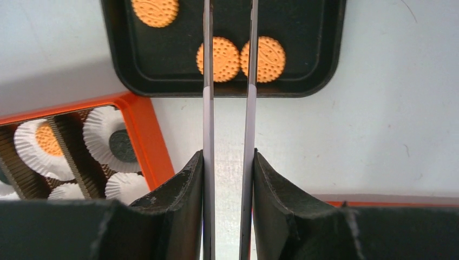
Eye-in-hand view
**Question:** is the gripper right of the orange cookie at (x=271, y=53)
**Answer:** No

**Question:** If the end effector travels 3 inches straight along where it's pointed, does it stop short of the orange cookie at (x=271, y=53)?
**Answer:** Yes

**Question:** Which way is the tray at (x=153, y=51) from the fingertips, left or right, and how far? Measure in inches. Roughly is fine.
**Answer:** 3 inches left

